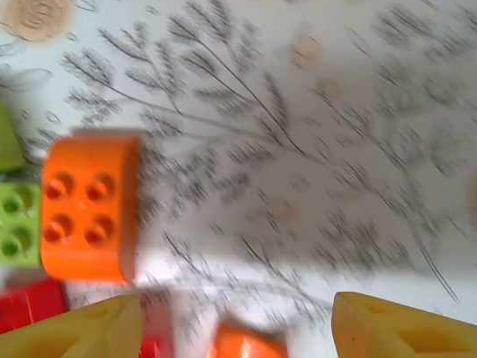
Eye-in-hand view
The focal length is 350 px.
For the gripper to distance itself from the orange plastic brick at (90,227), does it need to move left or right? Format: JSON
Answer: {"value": "right"}
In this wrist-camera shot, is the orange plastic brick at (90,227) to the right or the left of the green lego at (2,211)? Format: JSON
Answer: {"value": "right"}
